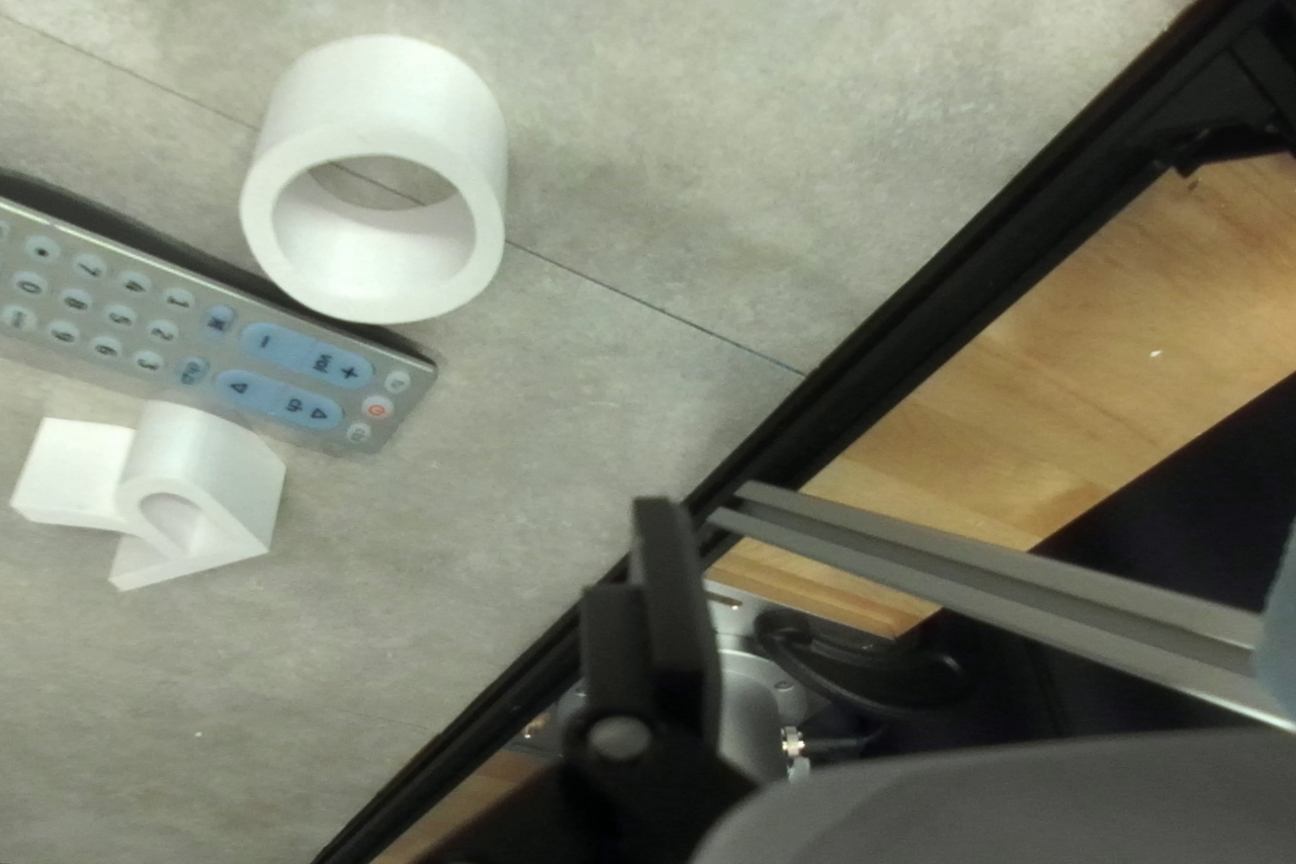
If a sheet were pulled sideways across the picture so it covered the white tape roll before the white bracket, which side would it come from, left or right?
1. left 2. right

2

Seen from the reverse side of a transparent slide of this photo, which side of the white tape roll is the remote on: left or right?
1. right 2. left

1

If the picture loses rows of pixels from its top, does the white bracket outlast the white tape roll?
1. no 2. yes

2

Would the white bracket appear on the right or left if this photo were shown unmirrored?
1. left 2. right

1

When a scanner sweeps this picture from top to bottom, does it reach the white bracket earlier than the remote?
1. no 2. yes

1

